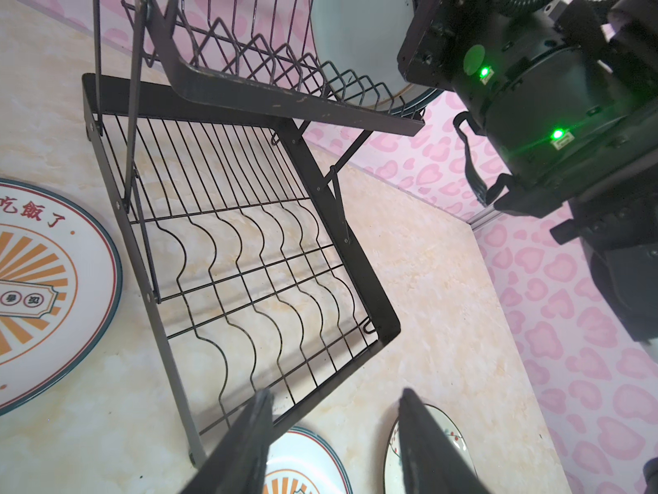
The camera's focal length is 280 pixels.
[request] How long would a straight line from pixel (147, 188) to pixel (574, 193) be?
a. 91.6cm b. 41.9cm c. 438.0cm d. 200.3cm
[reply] b. 41.9cm
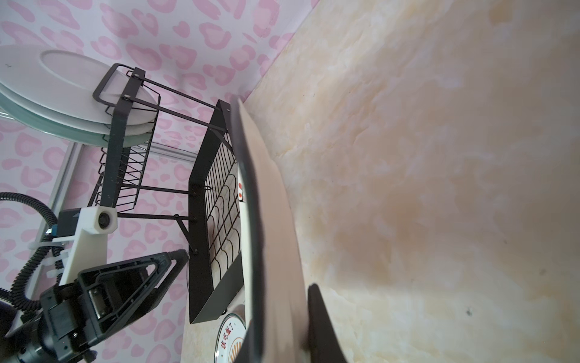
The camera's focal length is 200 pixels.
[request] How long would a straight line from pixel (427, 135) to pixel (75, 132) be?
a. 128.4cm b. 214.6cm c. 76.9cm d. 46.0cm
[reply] d. 46.0cm
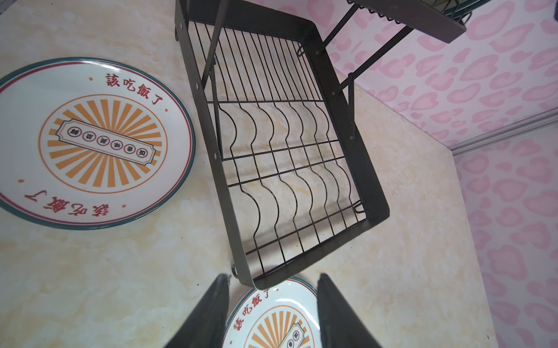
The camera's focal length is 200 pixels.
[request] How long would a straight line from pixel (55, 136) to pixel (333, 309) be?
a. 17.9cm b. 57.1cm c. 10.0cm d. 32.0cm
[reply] d. 32.0cm
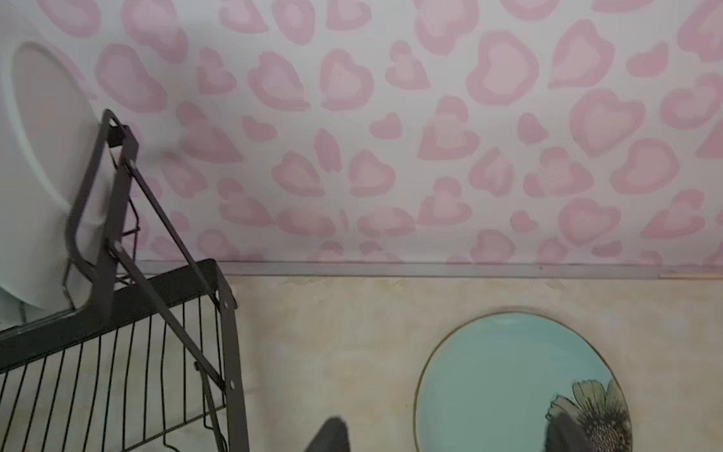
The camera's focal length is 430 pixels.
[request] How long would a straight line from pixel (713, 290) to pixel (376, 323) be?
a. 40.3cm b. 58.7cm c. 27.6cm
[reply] a. 40.3cm
